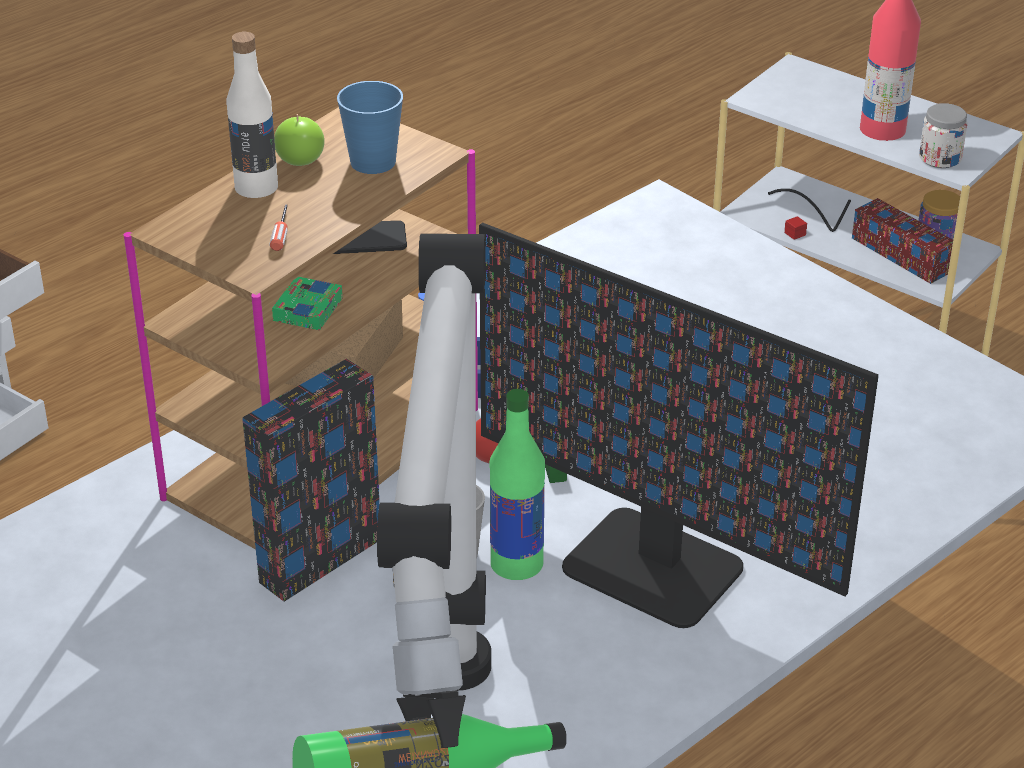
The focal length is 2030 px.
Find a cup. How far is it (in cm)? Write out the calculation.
Pixel: (371, 124)
Opposite edges: (370, 81), (370, 173)
Size in pixels = 173 - 81 = 92 px
Physical size ≈ 13.0 cm
Distance from the camera = focal length * physical size / size in pixels = 2030 * 13.0 / 92 = 286.8 cm
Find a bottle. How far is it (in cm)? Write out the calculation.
Pixel: (517, 496)
Opposite edges: (490, 484), (544, 484)
Size in pixels = 544 - 490 = 54 px
Physical size ≈ 7.4 cm
Distance from the camera = focal length * physical size / size in pixels = 2030 * 7.4 / 54 = 278.2 cm
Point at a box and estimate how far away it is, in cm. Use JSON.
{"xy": [313, 478], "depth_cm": 275.3}
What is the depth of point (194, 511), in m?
2.967
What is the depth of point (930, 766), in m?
3.670
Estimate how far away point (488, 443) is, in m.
3.023
